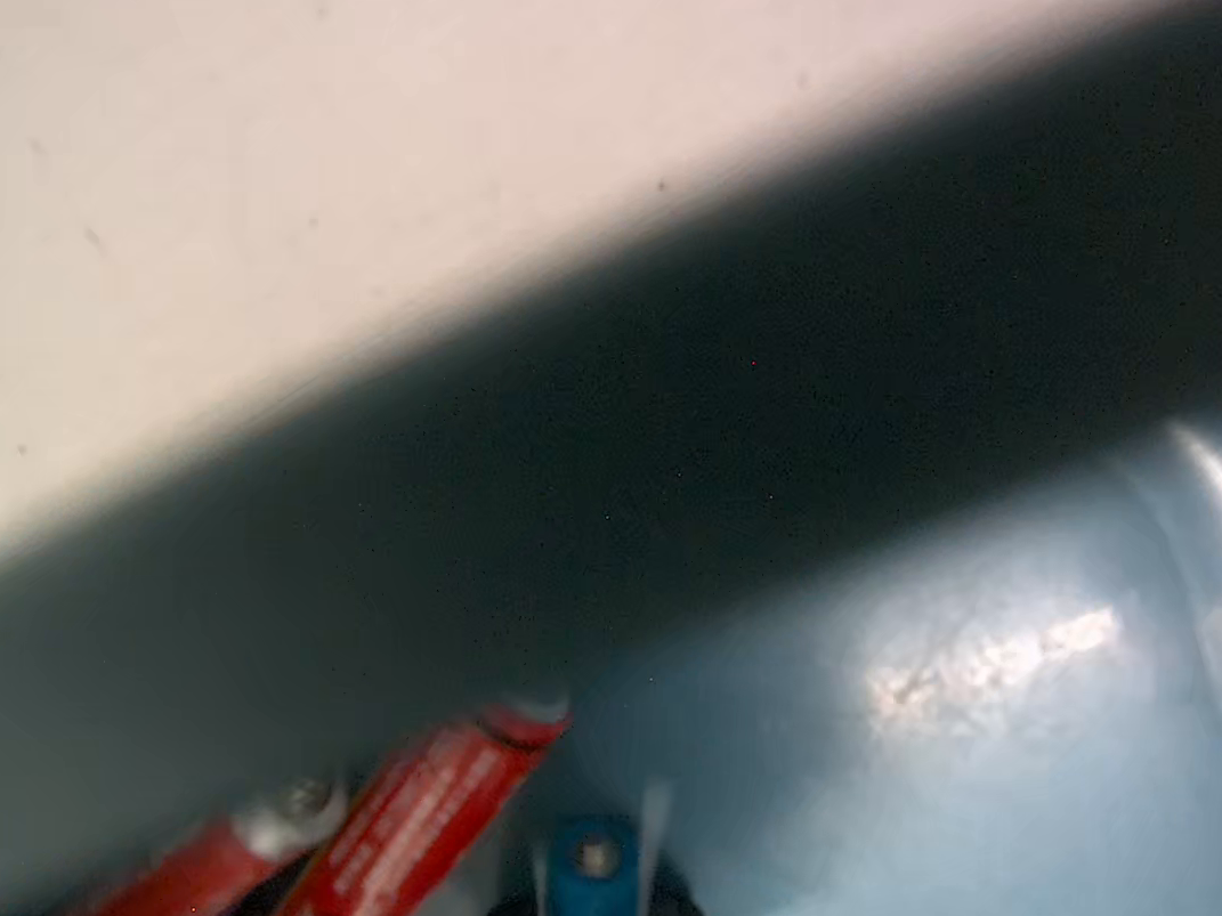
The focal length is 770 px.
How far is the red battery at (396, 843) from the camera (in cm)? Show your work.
True size ~ 1.1 cm
Edges: (353, 809), (442, 880)
Apparent size = sqrt((442 - 353)**2 + (880 - 809)**2) = 114 px
Depth = focal length * true size / apparent size = 770 * 1.1 / 114 = 7.4 cm
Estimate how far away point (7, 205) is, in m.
0.068
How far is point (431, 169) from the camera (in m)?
0.065
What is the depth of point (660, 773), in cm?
8.1
